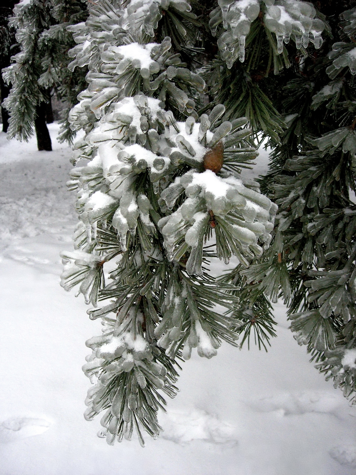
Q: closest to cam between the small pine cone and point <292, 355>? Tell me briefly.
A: I'd say the small pine cone.
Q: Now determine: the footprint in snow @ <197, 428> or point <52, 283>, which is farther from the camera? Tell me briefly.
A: My answer is point <52, 283>.
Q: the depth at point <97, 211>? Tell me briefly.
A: Roughly 0.82 meters from the viewpoint.
